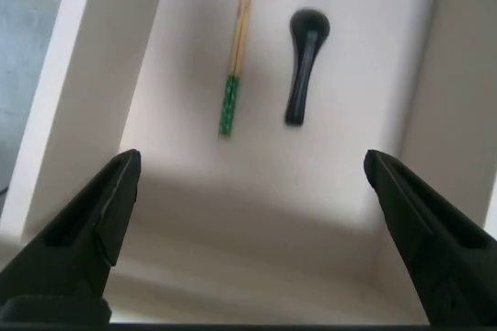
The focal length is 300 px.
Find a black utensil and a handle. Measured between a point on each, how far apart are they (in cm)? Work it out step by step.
Black utensil: at (310, 24), depth ≈ 35.3 cm
Handle: at (295, 107), depth ≈ 35.4 cm
Gap in the image plane ≈ 9.9 cm
Depth gap = 35.4 - 35.3 = 0.1 cm
Distance = √(gap in the image plane² + depth gap²) = √(9.9² + 0.1²) = 9.9 cm
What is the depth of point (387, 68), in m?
0.361
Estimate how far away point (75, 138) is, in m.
0.254
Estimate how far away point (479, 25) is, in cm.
27.7
